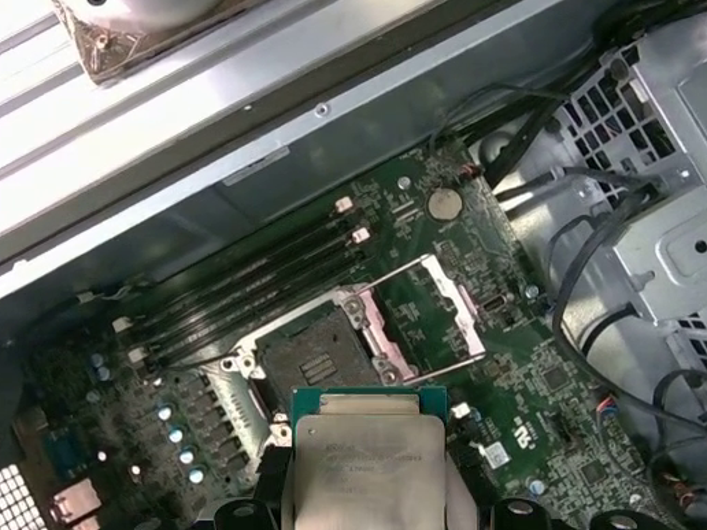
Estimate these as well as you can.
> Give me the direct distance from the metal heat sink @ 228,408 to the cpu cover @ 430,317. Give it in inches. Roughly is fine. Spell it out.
five inches
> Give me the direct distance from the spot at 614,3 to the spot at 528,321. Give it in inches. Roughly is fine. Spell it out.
seven inches
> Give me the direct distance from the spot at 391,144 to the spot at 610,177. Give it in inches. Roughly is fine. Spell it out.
five inches
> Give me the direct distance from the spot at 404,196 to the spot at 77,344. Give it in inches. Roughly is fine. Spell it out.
nine inches
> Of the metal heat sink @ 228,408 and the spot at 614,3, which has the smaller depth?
the spot at 614,3
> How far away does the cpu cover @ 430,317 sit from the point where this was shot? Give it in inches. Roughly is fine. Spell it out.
thirteen inches
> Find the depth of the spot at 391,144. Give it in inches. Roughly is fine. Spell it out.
twelve inches
